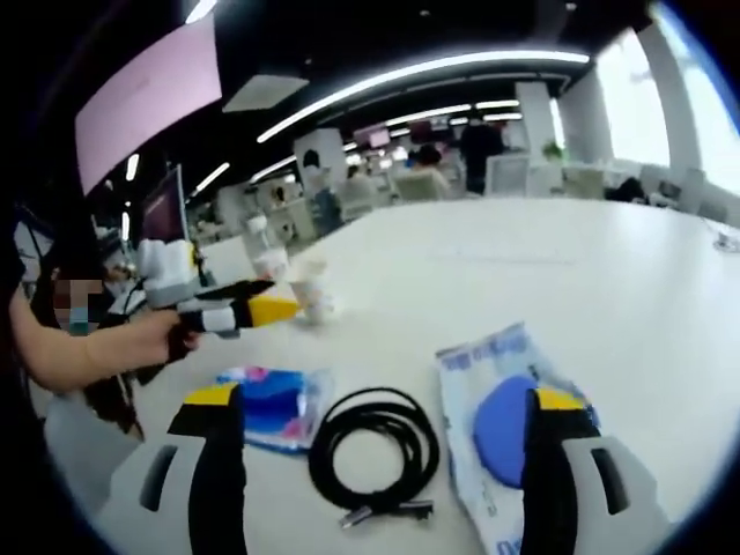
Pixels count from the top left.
Relative to the camera, is the blue-pink packet near (272, 399) farther off than the cup near (312, 295)?
[a] No [b] Yes
Answer:
a
Which one's nearer, point (272, 116) or the blue disc near (509, 429)?
[a] the blue disc near (509, 429) [b] point (272, 116)
Answer:
a
Which has the larger depth value, point (569, 149) or point (268, 474)?
[a] point (268, 474) [b] point (569, 149)
Answer:
b
Give the 3D distance separating point (280, 434) and the blue disc near (509, 429).
[a] 35.1 cm [b] 20.4 cm
Answer:
b
How much extra distance from the camera does point (335, 117) have compared with point (587, 286)?
[a] 1236.0 cm [b] 443.5 cm [c] 740.4 cm
Answer:
b
